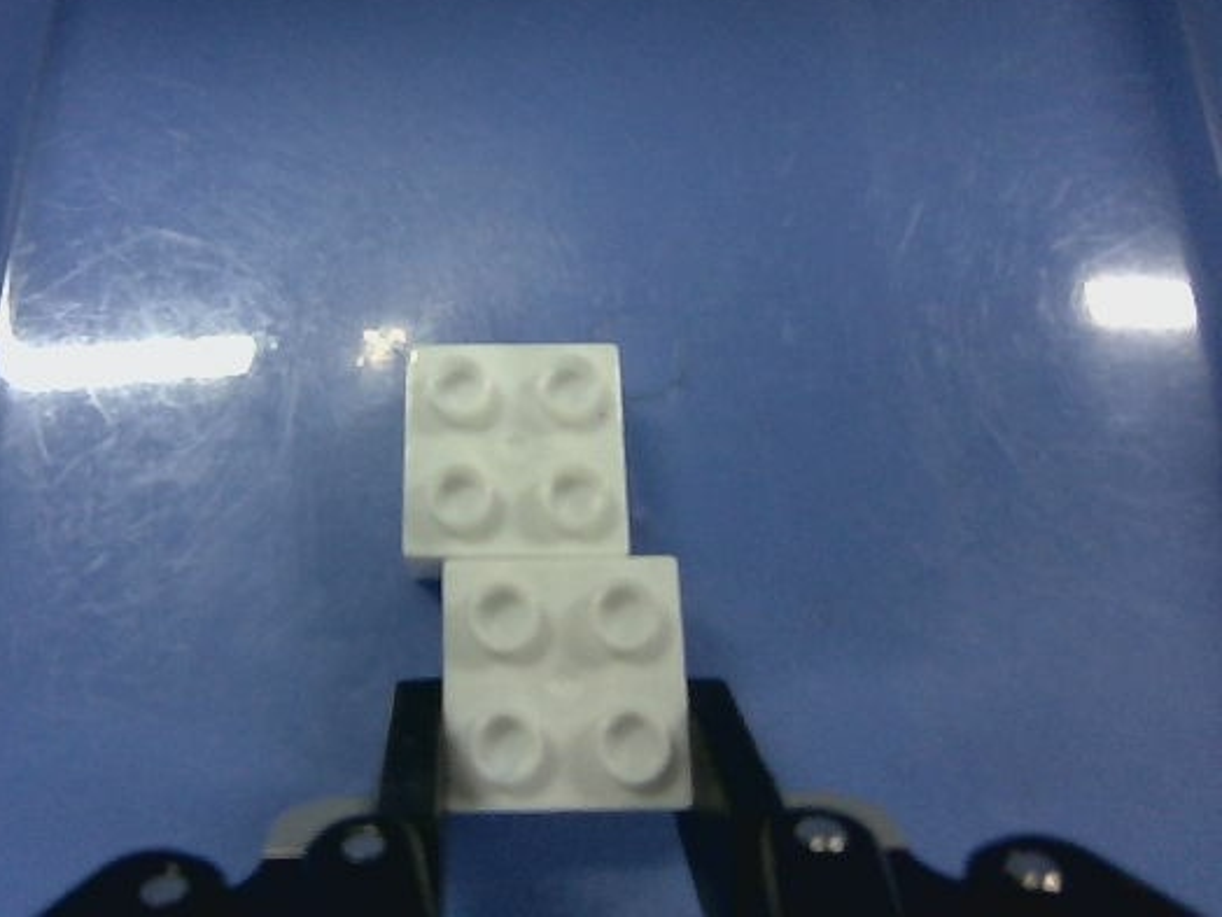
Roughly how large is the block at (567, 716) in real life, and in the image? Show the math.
Actual size ≈ 3.1 cm
Opposite edges: (564, 560), (569, 807)
Size in the image = √((569 - 564)² + (807 - 560)²) = 247 px
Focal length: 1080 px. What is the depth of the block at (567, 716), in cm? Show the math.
Depth = focal length × actual size / size in the image = 1080 × 3.1 / 247 = 13.6 cm
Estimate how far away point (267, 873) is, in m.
0.11
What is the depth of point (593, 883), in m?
0.15
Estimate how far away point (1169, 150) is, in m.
0.20
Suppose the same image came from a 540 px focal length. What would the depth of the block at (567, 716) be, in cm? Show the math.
Depth = focal length × actual size / size in the image = 540 × 3.1 / 247 = 6.8 cm
